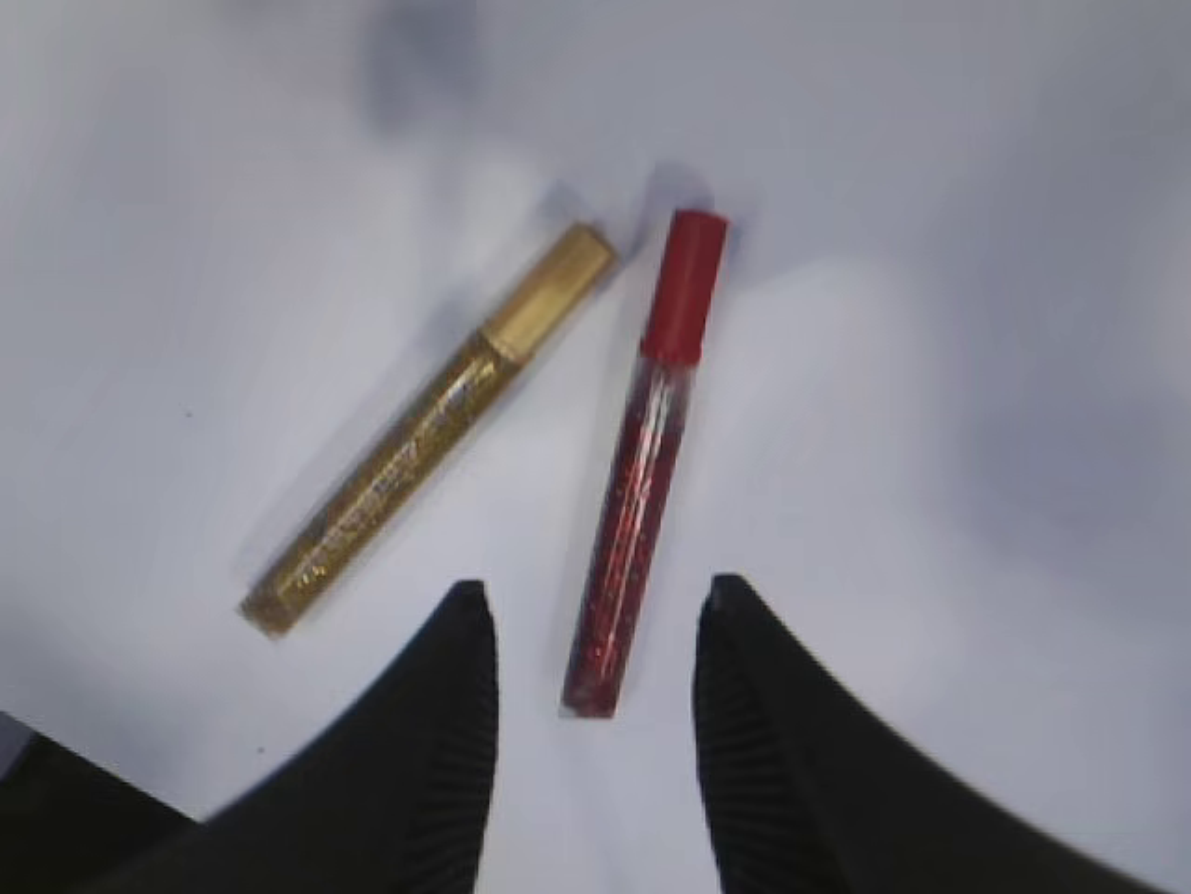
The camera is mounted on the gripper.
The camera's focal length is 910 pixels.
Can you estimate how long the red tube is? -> 12 centimeters
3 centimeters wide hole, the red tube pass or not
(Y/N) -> Y
